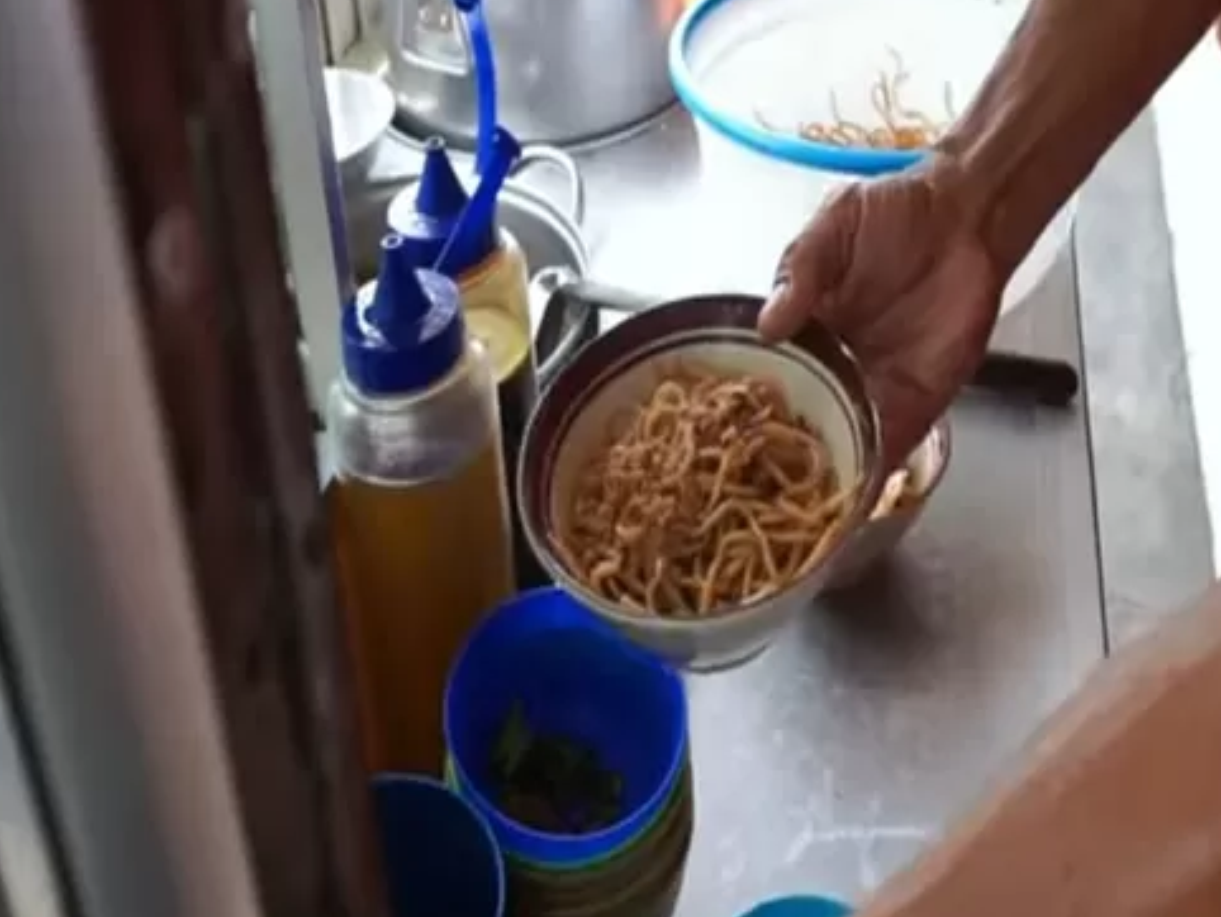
Question: In the real world, how long is the clear plastic bottle at (414, 500) (m)?
Answer: 0.23 m

Question: Does the bowl of noodles at (700, 477) stretch wider than 0.09 m?
Answer: yes

Question: Before I do anything, I need to know how wide the clear plastic bottle at (414, 500) is. Answer in m.
Answer: 0.07 m

Question: From this vantage point, how far off is the clear plastic bottle at (414, 500) (m)?
Answer: 1.28 m

Question: How far do you reckon the clear plastic bottle at (414, 500) is from the bowl of noodles at (700, 477) (m)?
Answer: 0.13 m

